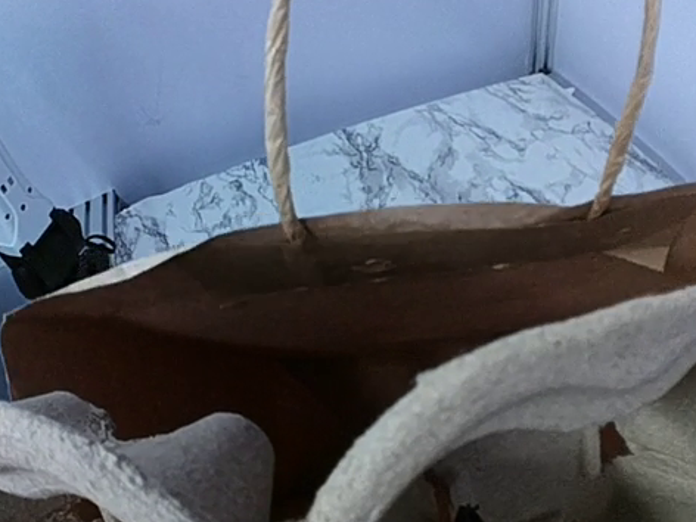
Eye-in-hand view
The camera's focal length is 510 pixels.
hey which is further back, the spot at pixel (637,131) or the spot at pixel (64,332)
Answer: the spot at pixel (637,131)
What's the 3D distance the spot at pixel (64,332) to the spot at pixel (614,434)?
Answer: about 148 millimeters
What's the depth of the spot at pixel (401,71) in this frame?
Answer: about 740 millimeters
How far apart are the spot at pixel (216,71) and the spot at pixel (637,131) in real space, point to point?
Answer: about 605 millimeters
Let me know the depth of the spot at pixel (614,434).
Answer: about 113 millimeters
Straight-line distance, the spot at pixel (364,103) to the spot at pixel (656,158)?
Answer: about 437 millimeters
How far back from the lens is the spot at pixel (656,158)?
Answer: about 601 millimeters
Who's closer to the camera, the spot at pixel (364,103) or the spot at pixel (216,71)?
Answer: the spot at pixel (216,71)
